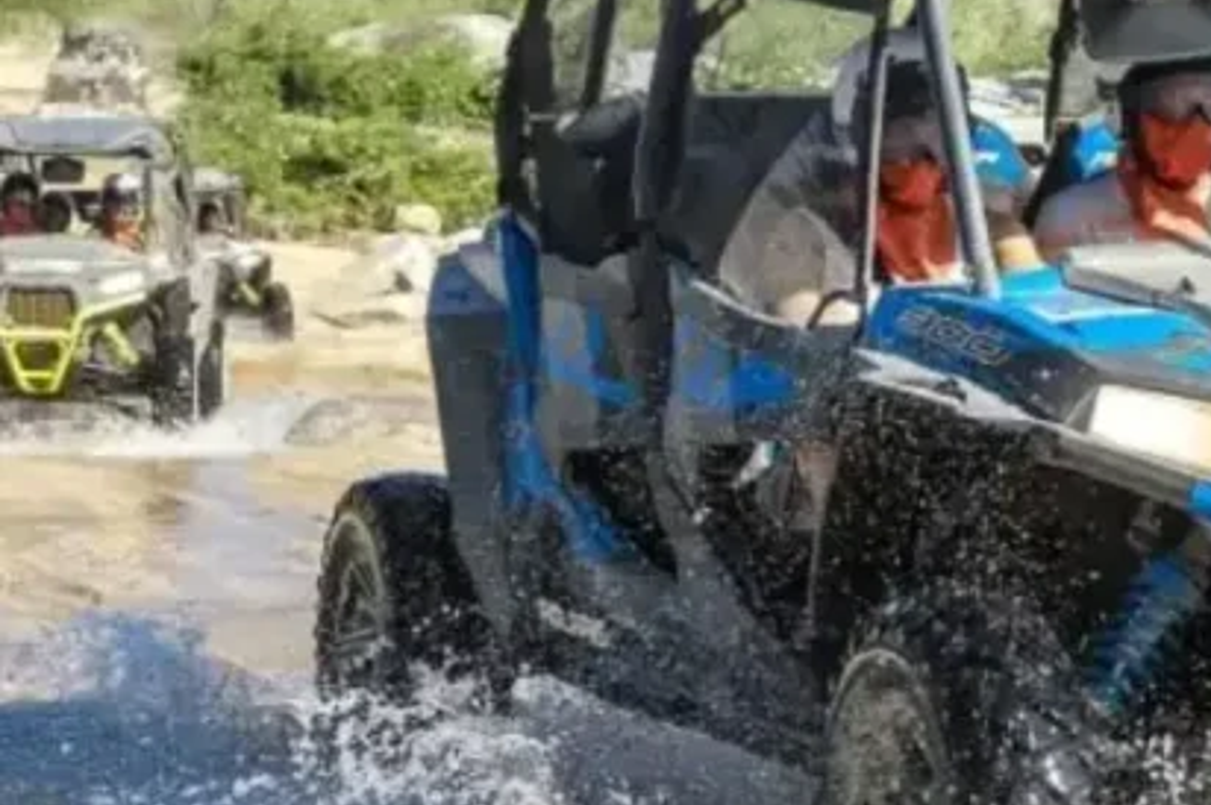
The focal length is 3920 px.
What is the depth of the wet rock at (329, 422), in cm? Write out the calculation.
Opposite edges: (285, 442), (373, 413)
Actual span ≈ 40.4 cm
Apparent span = √((373 - 285)² + (442 - 413)²) = 93 px
Depth = focal length × actual span / apparent span = 3920 × 40.4 / 93 = 1702.9 cm
